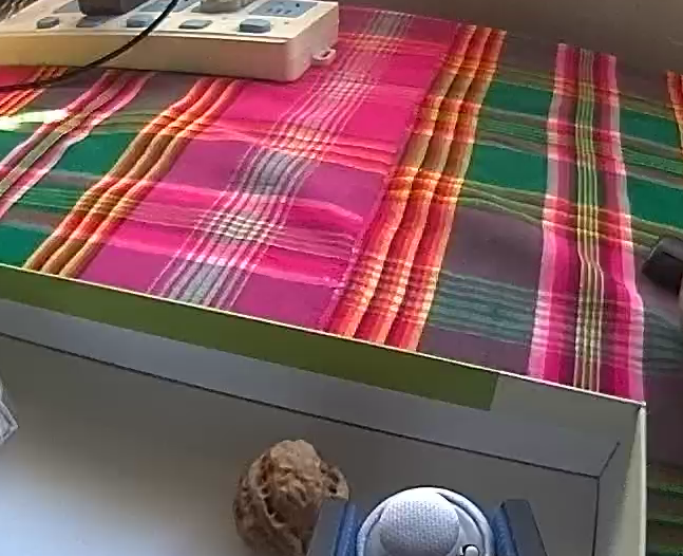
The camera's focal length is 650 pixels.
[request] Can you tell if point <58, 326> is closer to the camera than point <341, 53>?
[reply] Yes
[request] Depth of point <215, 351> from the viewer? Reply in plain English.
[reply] 178 millimeters from the camera.
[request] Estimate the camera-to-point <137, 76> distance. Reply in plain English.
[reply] 366 millimeters or so.
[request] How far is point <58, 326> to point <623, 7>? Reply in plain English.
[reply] They're about 438 millimeters apart.
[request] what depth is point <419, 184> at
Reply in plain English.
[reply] The camera is 273 millimeters from point <419, 184>.
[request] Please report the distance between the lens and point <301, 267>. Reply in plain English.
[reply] Close to 234 millimeters.
